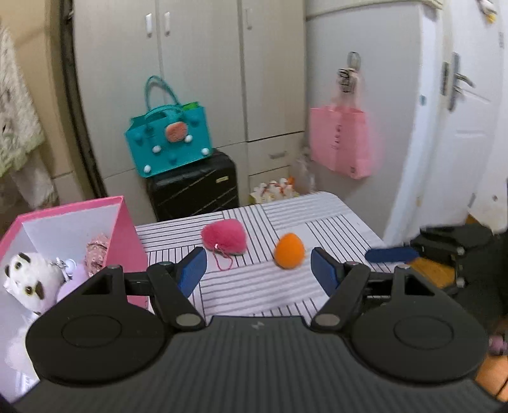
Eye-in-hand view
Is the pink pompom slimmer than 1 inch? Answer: No.
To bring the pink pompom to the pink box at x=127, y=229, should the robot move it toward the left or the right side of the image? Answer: left
